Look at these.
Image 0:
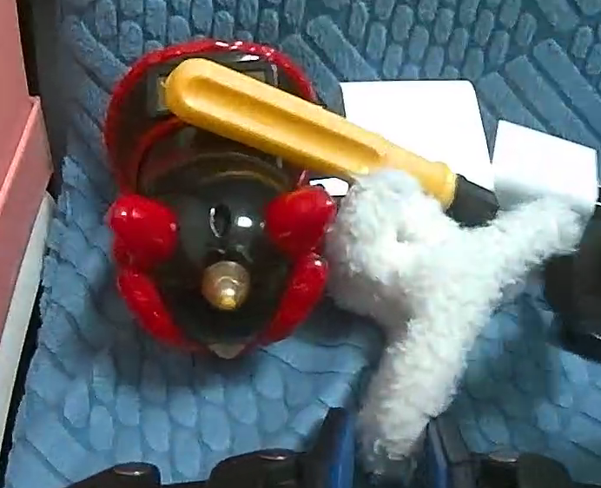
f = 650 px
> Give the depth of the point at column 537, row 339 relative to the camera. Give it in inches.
Roughly 8.6 inches.
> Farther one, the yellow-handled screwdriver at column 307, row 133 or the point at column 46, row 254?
That's the point at column 46, row 254.
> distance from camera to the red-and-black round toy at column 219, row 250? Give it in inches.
About 6.5 inches from the camera.
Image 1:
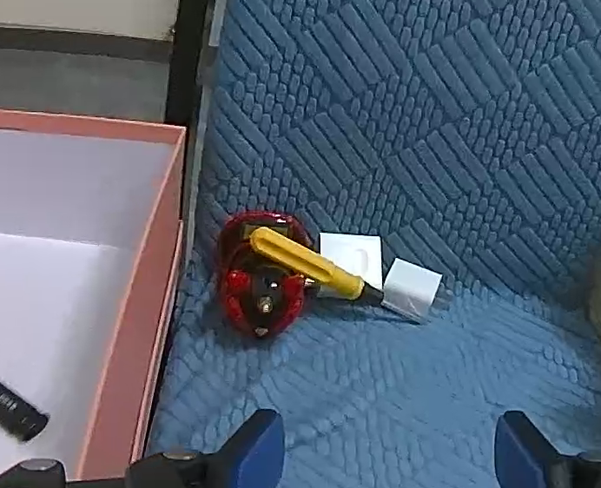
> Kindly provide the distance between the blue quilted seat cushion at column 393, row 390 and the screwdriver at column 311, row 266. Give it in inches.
I get 4.6 inches.
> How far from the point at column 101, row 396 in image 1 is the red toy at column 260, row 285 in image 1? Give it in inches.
8.5 inches
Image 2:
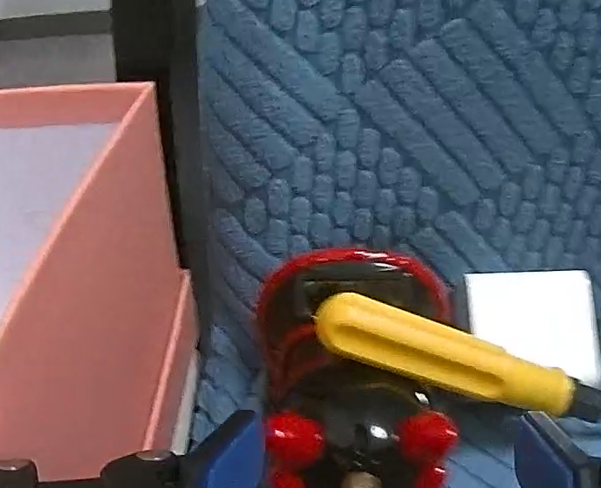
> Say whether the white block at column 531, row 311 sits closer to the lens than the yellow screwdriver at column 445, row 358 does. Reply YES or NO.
NO
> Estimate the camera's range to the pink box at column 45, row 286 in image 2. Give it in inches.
5.8 inches, roughly.
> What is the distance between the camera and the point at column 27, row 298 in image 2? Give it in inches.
Looks like 5.5 inches.
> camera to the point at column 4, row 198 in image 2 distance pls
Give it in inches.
Somewhere near 10.2 inches.
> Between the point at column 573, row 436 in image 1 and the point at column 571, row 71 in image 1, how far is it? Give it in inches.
Approximately 11.7 inches.
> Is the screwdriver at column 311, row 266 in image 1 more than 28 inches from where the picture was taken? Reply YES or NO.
NO
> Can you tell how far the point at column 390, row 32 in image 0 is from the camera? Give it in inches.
The point at column 390, row 32 in image 0 sits about 9.6 inches away.
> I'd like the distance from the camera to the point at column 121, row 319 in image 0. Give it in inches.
Roughly 8.3 inches from the viewpoint.
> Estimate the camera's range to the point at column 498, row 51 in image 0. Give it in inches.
Around 9.9 inches.
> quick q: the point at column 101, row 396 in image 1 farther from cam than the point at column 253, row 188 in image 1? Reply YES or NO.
NO
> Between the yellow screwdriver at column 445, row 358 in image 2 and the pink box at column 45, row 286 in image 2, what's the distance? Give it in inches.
~5.2 inches
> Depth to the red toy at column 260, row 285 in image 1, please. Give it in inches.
The camera is 19.2 inches from the red toy at column 260, row 285 in image 1.
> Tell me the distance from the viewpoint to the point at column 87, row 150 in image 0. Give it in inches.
I'd estimate 9.5 inches.
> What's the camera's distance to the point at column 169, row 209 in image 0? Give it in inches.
Its depth is about 6.7 inches.
